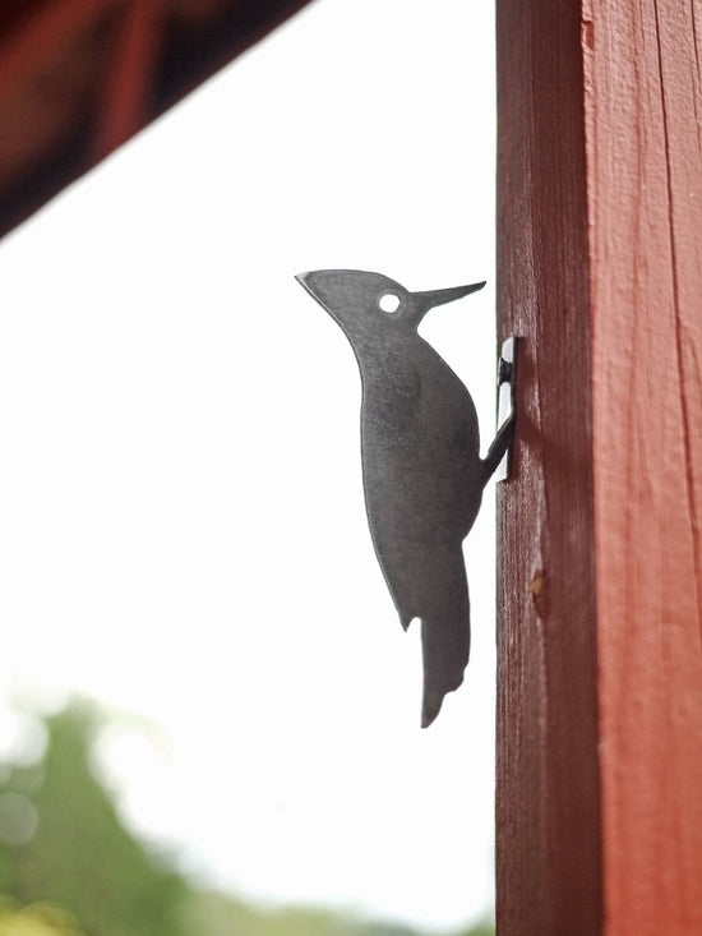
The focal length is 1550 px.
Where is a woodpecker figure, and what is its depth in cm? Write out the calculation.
Pixel: (416, 461)
Edge pixels: (378, 273), (455, 687)
Size in pixels = √((455 - 378)² + (687 - 273)²) = 421 px
True size ≈ 18.3 cm
Distance from the camera = focal length · true size / size in pixels = 1550 · 18.3 / 421 = 67.4 cm
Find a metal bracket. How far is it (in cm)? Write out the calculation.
Pixel: (507, 399)
Edge pixels: (503, 480), (512, 335)
Size in pixels = √((512 - 503)² + (480 - 335)²) = 145 px
True size ≈ 6.5 cm
Distance from the camera = focal length · true size / size in pixels = 1550 · 6.5 / 145 = 69.5 cm
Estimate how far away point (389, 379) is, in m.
0.692
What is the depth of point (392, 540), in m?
0.662
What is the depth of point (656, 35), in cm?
70.1
